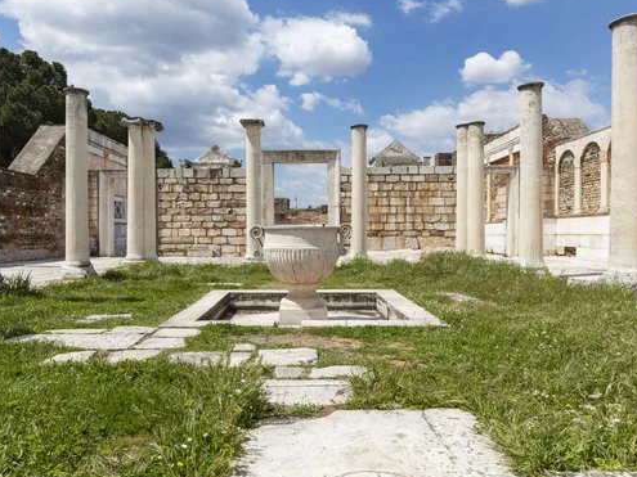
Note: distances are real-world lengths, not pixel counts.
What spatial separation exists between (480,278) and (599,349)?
4873 millimetres

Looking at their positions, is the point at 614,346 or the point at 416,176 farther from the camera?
the point at 416,176

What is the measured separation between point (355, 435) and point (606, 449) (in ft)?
3.69

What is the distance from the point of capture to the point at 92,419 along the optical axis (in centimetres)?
239

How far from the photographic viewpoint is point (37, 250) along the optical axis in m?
16.2

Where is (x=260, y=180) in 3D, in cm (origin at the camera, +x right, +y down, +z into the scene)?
(-172, -171, 1362)

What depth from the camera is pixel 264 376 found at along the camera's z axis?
3316 millimetres

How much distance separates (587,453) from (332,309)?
5306mm

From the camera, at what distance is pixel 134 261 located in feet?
40.2

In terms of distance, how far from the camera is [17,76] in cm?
2846

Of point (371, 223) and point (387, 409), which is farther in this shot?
point (371, 223)

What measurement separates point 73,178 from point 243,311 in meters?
5.42

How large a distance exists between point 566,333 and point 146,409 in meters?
3.65

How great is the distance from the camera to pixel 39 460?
6.20ft

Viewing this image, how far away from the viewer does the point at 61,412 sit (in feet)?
7.98

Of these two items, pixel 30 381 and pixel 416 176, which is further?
pixel 416 176

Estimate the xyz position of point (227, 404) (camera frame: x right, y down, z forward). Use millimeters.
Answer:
(-495, 898, 2478)

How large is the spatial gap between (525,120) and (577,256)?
784 cm

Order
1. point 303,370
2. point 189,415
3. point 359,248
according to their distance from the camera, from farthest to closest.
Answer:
1. point 359,248
2. point 303,370
3. point 189,415

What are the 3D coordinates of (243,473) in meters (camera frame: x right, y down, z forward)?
(-0.32, 1.02, 1.98)

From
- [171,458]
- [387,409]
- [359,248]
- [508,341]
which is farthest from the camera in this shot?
[359,248]

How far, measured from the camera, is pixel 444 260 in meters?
10.9

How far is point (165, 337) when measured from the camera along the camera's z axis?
452cm
